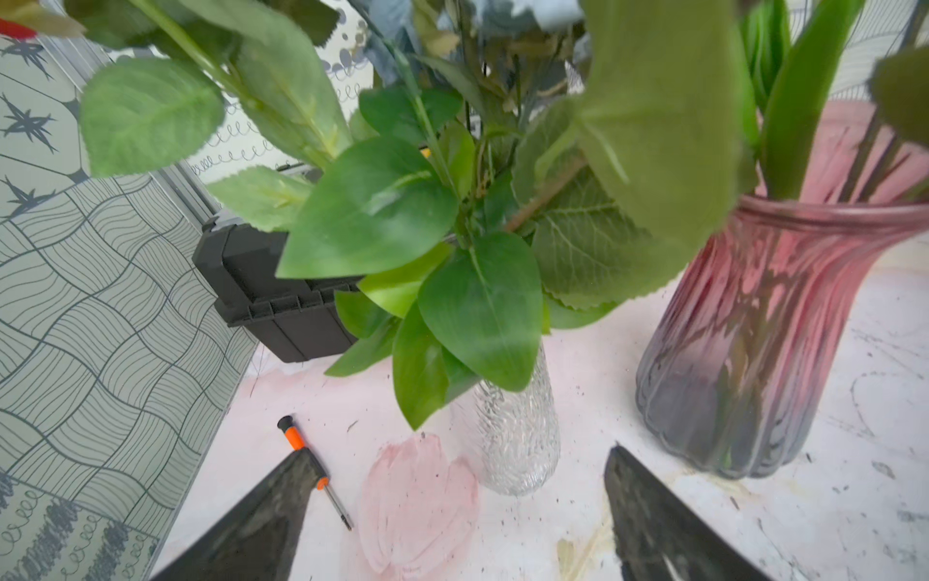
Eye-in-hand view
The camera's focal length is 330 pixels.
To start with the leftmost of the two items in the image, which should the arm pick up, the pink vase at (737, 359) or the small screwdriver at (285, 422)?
the small screwdriver
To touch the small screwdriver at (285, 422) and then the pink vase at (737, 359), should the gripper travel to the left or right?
right
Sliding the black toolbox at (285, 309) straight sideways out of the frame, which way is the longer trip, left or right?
right
